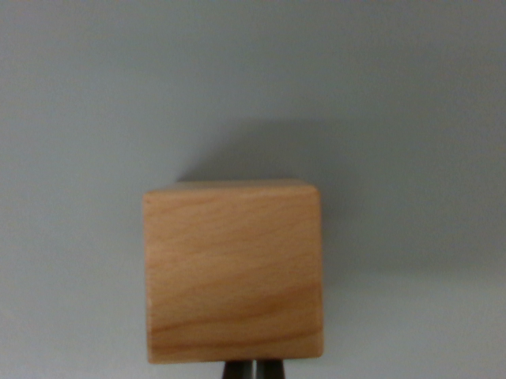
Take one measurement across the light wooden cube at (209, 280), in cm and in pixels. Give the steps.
Real span ≈ 4.1 cm
Edges: (145, 282), (322, 278)
Span in pixels = √((322 - 145)² + (282 - 278)²) = 177 px
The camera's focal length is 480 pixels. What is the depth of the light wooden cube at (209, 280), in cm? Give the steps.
Depth = focal length × real span / span in pixels = 480 × 4.1 / 177 = 11.1 cm
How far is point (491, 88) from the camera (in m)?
0.156
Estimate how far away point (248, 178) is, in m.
0.158
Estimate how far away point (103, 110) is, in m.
0.156
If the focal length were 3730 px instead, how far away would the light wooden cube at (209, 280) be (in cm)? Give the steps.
Depth = focal length × real span / span in pixels = 3730 × 4.1 / 177 = 86.4 cm
